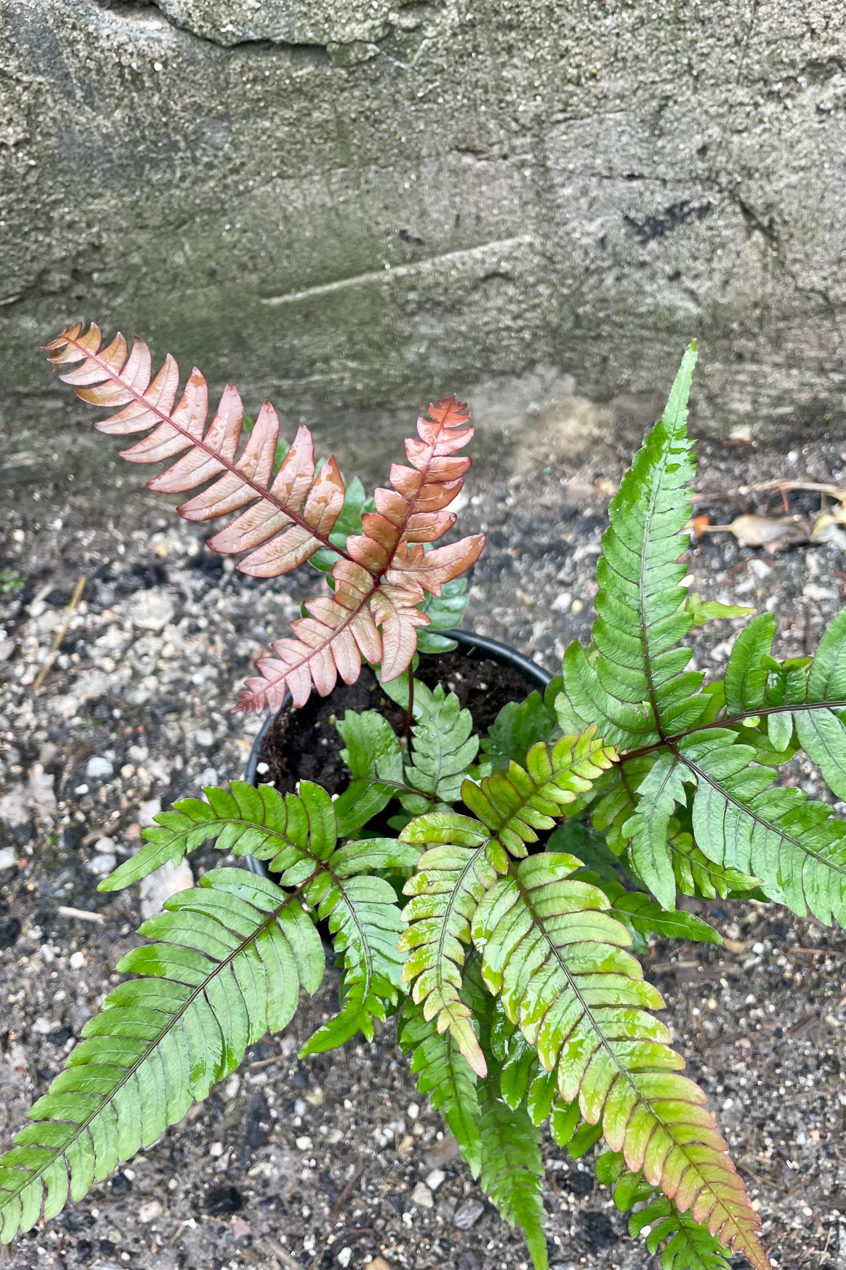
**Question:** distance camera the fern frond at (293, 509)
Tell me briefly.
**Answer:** The camera is separated from the fern frond at (293, 509) by 34.4 cm.

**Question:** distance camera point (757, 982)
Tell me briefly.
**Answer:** The camera is separated from point (757, 982) by 49.9 cm.

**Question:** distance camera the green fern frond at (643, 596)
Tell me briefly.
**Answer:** The camera is separated from the green fern frond at (643, 596) by 34.9 cm.

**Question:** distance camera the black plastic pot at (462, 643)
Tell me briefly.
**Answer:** The camera is separated from the black plastic pot at (462, 643) by 46.8 cm.

